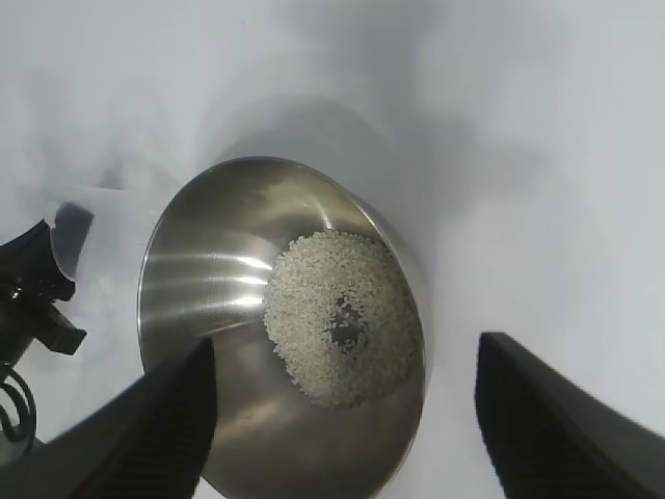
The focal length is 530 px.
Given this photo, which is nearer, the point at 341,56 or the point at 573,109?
the point at 573,109

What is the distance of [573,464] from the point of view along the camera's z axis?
0.255 ft

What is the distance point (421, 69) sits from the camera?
1.087 feet

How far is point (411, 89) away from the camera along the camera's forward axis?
1.096 ft

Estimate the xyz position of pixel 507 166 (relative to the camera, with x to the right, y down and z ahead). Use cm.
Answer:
(9.9, -4.1, 30.7)

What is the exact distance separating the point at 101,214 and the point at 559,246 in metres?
0.371

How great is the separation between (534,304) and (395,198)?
104 millimetres

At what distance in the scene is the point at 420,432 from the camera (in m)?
0.333

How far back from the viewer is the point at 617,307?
282 mm

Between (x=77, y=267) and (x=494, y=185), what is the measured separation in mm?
371

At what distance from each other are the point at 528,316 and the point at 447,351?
0.173 feet

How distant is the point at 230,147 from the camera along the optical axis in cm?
40.2

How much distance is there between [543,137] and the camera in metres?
0.298

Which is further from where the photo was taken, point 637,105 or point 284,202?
point 284,202

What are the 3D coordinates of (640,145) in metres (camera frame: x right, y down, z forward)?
(0.157, -0.048, 0.277)

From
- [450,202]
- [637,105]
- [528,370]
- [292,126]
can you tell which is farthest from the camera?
[292,126]

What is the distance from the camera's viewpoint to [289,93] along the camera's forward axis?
1.236 ft

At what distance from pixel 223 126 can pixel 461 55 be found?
0.183 m

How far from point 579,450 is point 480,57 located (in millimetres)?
279

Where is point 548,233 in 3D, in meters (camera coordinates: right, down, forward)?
(0.118, -0.002, 0.298)

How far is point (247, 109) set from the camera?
394mm

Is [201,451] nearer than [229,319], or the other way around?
[201,451]

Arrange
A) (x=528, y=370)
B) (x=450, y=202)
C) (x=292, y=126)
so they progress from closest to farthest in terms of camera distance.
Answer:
1. (x=528, y=370)
2. (x=450, y=202)
3. (x=292, y=126)
